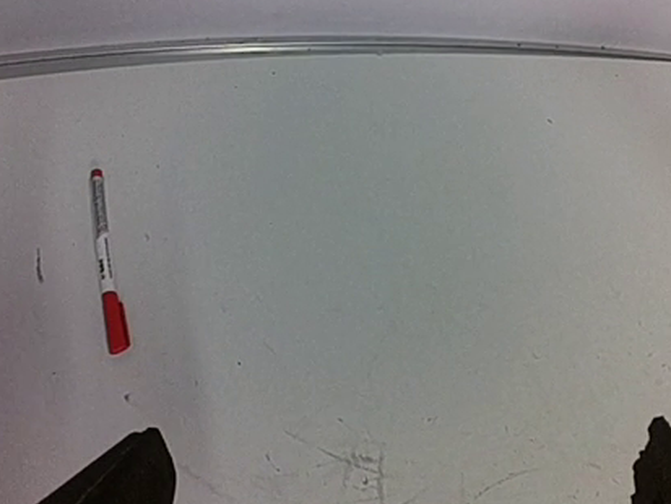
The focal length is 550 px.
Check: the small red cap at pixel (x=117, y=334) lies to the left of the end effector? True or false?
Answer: True.
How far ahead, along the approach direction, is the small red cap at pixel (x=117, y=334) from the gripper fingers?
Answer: The small red cap at pixel (x=117, y=334) is 18.2 cm ahead.
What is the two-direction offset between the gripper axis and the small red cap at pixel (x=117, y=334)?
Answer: To center the small red cap at pixel (x=117, y=334) on the tool axis, the gripper moves 18.7 cm to the left and 13.5 cm down.
